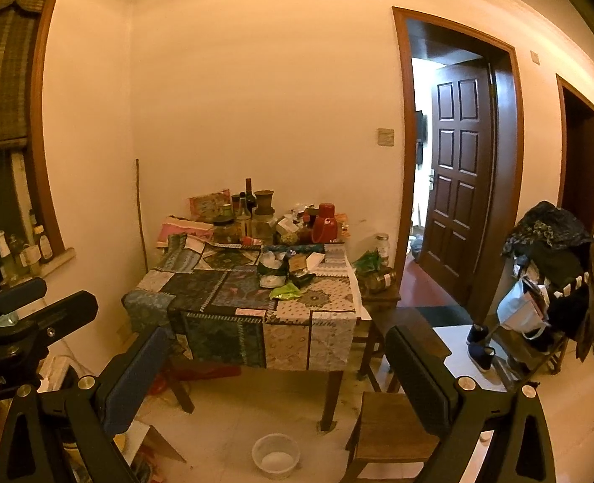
camera depth of pixel (410, 190):
48.2 in
measured depth of pixel (362, 387):
44.9 in
pixel (187, 242) depth (from camera):
39.4 in
